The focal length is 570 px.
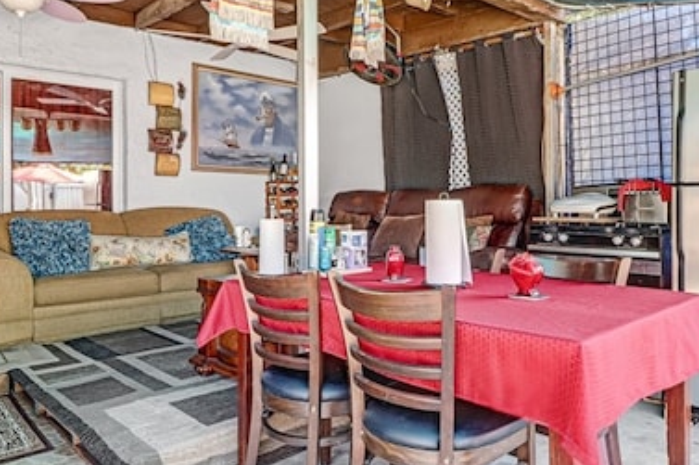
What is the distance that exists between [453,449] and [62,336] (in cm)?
349

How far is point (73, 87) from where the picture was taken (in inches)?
212

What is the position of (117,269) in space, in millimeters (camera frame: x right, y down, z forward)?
(-1902, 301, 4650)

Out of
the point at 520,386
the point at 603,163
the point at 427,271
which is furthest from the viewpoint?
the point at 603,163

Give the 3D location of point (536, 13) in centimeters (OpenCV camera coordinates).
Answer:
(133, -156, 400)

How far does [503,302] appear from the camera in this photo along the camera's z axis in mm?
1812

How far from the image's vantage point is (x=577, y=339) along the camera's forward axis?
1345 millimetres

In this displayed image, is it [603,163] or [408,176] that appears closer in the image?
[603,163]

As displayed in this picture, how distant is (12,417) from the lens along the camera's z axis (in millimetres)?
3031

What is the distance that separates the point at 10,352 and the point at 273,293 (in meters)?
2.77

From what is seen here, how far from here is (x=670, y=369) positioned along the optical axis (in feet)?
5.53

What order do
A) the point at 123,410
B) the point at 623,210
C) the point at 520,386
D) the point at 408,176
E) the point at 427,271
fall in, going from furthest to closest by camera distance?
1. the point at 408,176
2. the point at 623,210
3. the point at 123,410
4. the point at 427,271
5. the point at 520,386

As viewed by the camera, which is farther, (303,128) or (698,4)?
(698,4)

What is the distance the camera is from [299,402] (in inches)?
78.6

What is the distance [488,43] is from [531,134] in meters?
0.91

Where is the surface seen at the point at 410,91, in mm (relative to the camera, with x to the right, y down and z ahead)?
(587, -1360, 5426)

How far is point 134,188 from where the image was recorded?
18.9 feet

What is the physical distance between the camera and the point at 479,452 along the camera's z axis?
1570mm

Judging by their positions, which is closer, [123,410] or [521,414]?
[521,414]

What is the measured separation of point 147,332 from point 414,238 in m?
2.22

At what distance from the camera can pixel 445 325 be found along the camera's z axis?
149 centimetres

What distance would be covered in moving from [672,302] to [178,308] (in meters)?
3.83

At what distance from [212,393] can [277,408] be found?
1037mm
